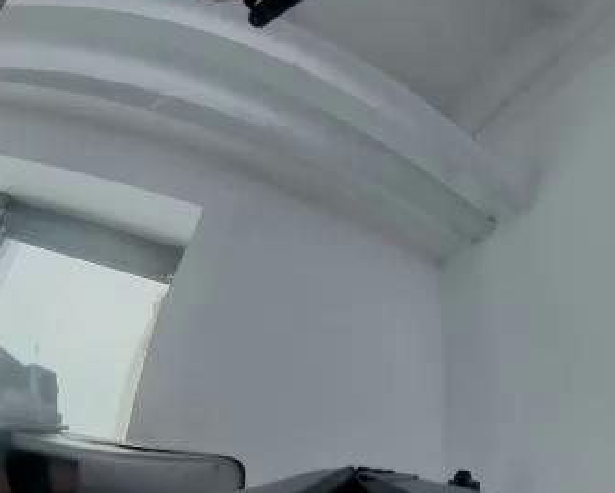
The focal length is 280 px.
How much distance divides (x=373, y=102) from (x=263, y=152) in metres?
0.42

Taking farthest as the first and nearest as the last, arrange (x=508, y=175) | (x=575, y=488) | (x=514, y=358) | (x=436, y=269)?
(x=436, y=269), (x=508, y=175), (x=514, y=358), (x=575, y=488)

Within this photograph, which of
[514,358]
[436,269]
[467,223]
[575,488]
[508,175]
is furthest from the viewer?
[436,269]

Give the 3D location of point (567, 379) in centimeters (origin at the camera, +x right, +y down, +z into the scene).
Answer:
(69.1, 31.1, 48.5)

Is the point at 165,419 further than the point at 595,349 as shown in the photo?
Yes

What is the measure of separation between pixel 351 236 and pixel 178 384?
2.703 feet

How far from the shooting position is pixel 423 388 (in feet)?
2.98

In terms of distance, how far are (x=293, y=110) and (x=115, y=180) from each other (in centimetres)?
66.3

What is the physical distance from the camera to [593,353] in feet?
1.47

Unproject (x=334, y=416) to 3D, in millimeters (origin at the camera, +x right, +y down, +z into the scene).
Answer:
(74, 539, 777)

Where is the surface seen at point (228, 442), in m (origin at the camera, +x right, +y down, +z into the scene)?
(-0.248, 0.537, 0.662)

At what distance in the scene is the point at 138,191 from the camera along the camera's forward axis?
0.99 m

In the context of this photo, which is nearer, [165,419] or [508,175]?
[165,419]

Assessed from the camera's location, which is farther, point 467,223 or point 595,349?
point 467,223

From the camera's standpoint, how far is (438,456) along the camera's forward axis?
0.78 metres

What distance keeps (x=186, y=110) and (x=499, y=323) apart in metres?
1.29

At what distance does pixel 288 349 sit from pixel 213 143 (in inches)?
30.75

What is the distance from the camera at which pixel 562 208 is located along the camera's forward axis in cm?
69.3

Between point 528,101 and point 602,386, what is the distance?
114.6cm

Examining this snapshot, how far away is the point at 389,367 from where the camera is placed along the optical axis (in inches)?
36.04

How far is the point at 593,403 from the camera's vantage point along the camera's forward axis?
0.39 meters

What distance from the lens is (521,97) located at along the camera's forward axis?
1009 mm

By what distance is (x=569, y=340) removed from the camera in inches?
20.72
